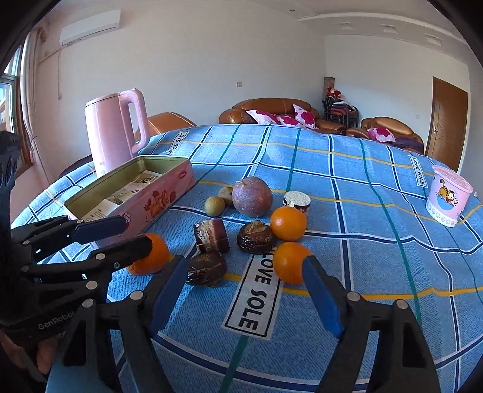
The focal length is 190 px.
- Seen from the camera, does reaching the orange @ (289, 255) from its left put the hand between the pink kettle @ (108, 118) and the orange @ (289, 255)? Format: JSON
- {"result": "yes"}
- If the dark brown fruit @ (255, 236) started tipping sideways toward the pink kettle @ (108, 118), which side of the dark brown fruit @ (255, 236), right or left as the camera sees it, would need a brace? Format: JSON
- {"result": "left"}
